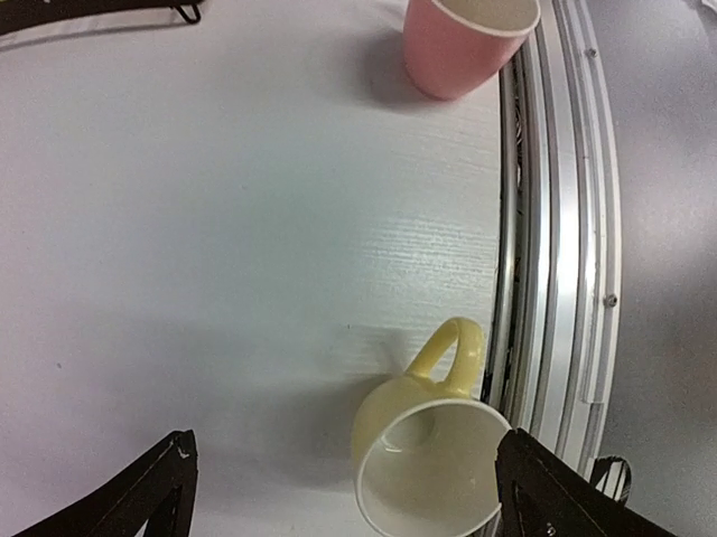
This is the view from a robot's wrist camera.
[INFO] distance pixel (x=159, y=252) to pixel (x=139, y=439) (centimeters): 14.2
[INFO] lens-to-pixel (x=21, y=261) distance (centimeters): 24.0
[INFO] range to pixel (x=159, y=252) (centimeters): 25.0
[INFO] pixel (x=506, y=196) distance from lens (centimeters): 27.4
